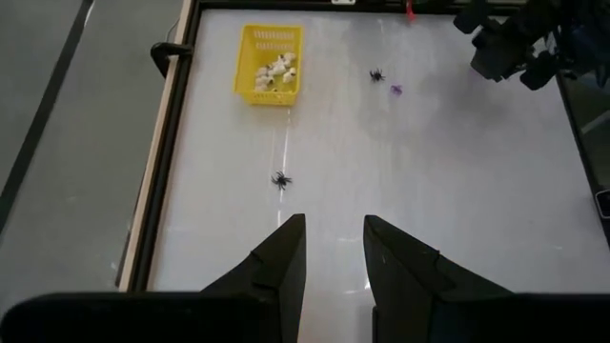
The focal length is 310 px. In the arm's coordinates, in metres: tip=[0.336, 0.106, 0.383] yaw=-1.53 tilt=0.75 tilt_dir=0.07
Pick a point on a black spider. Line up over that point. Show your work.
Black spider: pixel (280, 180)
Going straight down, the gripper lands at: (322, 288)
Offset right in the image ≈ -0.068 m
Offset up in the image ≈ 0.172 m
Image right, in the arm's axes = (cos(yaw), sin(yaw)) = (cos(-1.53), sin(-1.53)) = (0.041, -0.999)
Image up, in the arm's axes = (-sin(yaw), cos(yaw)) = (0.999, 0.041)
Move = offset right · image right + offset up · image up = -0.068 · (0.041, -0.999) + 0.172 · (0.999, 0.041) = (0.169, 0.075) m
New position = tip + move = (0.336, 0.106) + (0.169, 0.075) = (0.505, 0.181) m
Length of the move = √(0.169² + 0.075²) = 0.185 m
Lined up before the move (within 0.02 m)? 0.185 ≥ 0.02, so no
